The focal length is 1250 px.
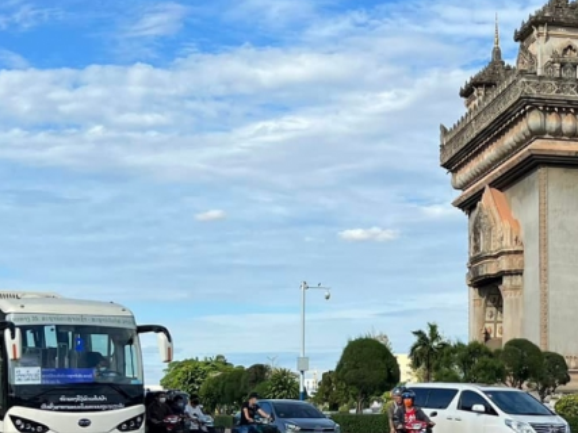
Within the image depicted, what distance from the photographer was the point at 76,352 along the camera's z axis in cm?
2092

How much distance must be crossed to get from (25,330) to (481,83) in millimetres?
38878

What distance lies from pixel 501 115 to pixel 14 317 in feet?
90.1

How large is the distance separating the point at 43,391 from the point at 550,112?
87.0 feet

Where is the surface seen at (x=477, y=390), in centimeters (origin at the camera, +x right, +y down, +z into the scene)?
(368, 340, 2441)

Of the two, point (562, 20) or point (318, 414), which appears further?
point (562, 20)

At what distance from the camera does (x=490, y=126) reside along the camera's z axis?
152 ft

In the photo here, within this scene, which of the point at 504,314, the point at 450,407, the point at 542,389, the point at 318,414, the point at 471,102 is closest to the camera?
the point at 450,407

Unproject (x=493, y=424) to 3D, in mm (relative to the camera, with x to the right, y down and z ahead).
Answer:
(3893, 3958, 23754)

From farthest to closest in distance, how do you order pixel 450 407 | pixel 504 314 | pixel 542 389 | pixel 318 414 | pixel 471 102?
pixel 471 102 > pixel 504 314 > pixel 542 389 > pixel 318 414 > pixel 450 407

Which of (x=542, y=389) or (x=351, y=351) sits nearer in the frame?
(x=542, y=389)

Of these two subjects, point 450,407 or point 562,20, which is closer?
point 450,407

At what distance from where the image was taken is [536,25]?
44.7 meters

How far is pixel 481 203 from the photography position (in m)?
47.8

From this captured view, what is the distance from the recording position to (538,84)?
139ft

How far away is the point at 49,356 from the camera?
20699 mm

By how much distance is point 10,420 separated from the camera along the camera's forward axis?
1998cm

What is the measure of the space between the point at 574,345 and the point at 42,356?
26.0 m

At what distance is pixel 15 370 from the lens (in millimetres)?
20231

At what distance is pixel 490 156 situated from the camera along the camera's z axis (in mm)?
47347

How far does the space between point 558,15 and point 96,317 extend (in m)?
28.4

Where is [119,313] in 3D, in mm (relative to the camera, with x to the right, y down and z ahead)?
(-2913, 1667, 21675)

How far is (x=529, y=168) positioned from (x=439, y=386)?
20.2 m
